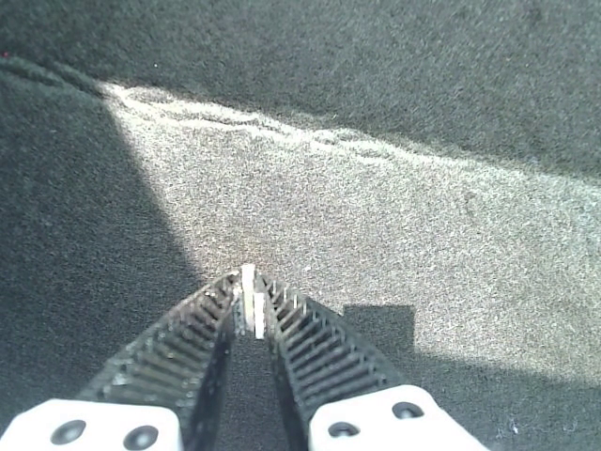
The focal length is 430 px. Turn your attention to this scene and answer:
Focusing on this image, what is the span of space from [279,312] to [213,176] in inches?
3.64

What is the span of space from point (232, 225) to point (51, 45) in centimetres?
10.6

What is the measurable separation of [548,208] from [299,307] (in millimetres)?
143

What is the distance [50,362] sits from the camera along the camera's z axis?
218 mm

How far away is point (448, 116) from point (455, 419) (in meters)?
0.16

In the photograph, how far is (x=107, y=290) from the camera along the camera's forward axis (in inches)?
8.17

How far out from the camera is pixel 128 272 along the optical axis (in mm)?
205

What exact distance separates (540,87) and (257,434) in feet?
0.71

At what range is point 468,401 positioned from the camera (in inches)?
8.78

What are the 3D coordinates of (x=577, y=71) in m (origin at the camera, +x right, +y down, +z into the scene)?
(0.121, -0.062, 0.180)

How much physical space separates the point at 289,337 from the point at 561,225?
0.16 m

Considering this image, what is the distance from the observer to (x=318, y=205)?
0.641 ft

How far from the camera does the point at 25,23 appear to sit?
176 millimetres

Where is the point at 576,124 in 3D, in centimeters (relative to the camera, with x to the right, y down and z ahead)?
(12.4, -4.1, 18.5)

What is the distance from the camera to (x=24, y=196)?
0.20 meters

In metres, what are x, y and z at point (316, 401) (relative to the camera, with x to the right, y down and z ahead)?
(0.005, 0.037, 0.086)

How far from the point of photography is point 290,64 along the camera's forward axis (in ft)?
0.59

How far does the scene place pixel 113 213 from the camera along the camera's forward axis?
0.20 metres
